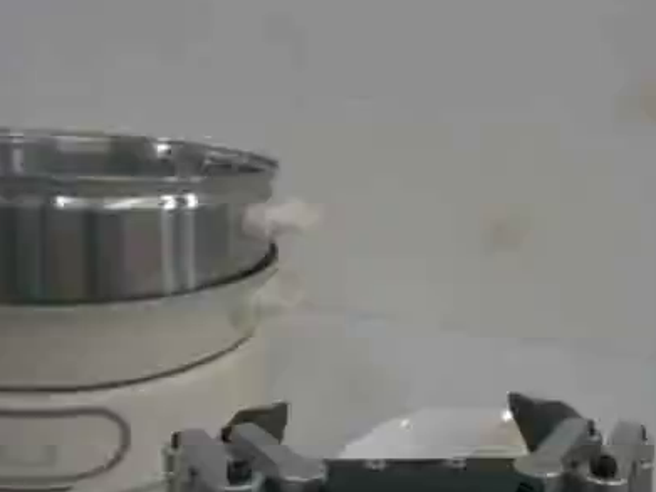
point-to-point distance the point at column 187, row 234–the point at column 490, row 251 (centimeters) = 41.3
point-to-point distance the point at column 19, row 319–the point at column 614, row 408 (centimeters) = 51.4
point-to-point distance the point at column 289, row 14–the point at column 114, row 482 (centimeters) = 52.7
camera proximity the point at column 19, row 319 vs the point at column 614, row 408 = point at column 19, row 319
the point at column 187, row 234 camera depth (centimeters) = 34.2
